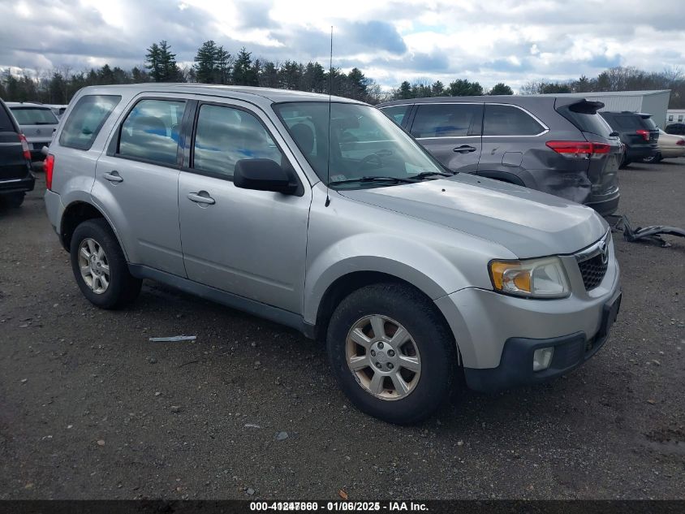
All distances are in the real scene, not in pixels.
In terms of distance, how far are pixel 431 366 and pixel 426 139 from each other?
5.05 meters

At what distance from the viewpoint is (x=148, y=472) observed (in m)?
2.92

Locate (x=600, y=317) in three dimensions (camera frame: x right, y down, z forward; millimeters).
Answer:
(1413, 329, 3214)

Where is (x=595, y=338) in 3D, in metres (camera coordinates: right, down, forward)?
(1.40, 0.45, 3.25)

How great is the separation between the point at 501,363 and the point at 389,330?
2.13 ft

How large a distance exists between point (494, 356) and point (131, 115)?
11.2ft

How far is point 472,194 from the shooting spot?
3.78 metres

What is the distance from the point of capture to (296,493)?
2793 millimetres

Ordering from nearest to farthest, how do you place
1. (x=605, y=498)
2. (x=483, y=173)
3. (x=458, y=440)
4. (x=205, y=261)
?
(x=605, y=498), (x=458, y=440), (x=205, y=261), (x=483, y=173)

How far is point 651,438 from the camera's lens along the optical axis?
10.8 ft

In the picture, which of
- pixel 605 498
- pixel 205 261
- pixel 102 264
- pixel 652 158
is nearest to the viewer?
pixel 605 498

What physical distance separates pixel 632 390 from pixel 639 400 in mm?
134

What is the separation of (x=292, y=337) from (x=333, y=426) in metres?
1.33

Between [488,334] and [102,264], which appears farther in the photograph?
[102,264]

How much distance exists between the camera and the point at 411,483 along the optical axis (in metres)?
2.88

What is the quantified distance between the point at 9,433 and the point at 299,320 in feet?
5.67

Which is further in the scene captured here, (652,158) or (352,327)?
(652,158)

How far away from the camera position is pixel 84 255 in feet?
16.6

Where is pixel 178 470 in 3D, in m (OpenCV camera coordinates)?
(-0.82, 1.07, 2.94)

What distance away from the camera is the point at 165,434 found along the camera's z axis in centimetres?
326

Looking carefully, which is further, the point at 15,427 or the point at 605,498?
the point at 15,427

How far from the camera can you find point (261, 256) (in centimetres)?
372

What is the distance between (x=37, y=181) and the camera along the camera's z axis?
543 inches
